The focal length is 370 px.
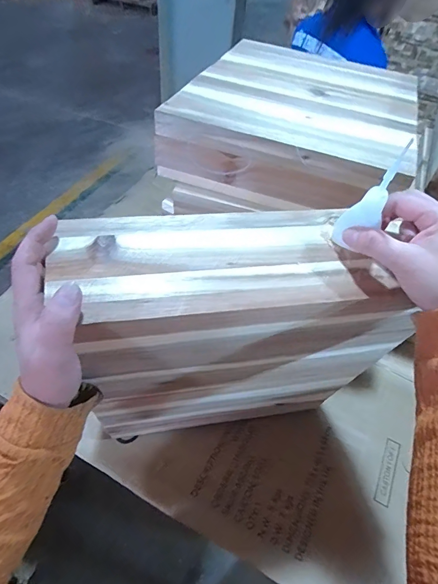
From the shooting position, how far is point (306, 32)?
50.87 inches

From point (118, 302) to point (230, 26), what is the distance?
99.58 inches

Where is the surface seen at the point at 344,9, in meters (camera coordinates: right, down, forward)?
(0.375, -0.842, 1.116)

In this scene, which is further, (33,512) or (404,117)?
(404,117)

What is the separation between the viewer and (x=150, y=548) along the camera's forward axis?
111.7 cm

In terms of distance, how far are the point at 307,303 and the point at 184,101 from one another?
38.9cm

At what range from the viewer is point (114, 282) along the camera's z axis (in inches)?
11.24

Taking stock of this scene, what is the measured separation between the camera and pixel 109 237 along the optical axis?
30.5 cm

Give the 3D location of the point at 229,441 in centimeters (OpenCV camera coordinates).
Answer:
(1.8, 24.9, 62.1)

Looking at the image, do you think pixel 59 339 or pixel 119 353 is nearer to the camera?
pixel 59 339

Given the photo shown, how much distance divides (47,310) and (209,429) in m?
0.446

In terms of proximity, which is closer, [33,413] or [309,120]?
[33,413]

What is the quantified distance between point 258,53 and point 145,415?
68.7cm

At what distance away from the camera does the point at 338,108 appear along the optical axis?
0.586 metres

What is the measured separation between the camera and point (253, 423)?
2.125 feet

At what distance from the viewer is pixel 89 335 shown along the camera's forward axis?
27.8 centimetres

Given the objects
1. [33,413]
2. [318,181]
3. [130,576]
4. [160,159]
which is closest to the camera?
[33,413]

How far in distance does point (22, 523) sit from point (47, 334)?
18.2cm

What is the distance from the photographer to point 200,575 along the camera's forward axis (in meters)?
1.125

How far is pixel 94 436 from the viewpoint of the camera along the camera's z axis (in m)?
0.607

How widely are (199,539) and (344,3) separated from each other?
167.8cm

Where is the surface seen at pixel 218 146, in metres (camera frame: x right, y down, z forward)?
(-0.001, -0.199, 0.513)

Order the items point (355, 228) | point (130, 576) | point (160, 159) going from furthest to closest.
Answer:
point (130, 576)
point (160, 159)
point (355, 228)
